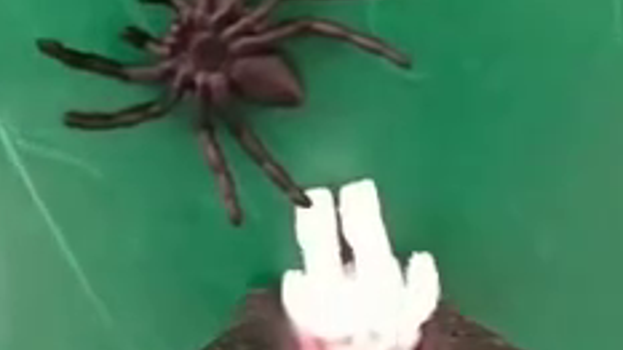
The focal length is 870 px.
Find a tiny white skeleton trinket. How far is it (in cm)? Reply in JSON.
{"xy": [362, 289], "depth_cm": 9.6}
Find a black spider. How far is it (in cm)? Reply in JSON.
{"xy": [217, 46], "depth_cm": 8.5}
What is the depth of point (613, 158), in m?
0.10
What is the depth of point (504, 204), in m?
0.10
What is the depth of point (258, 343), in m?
0.09
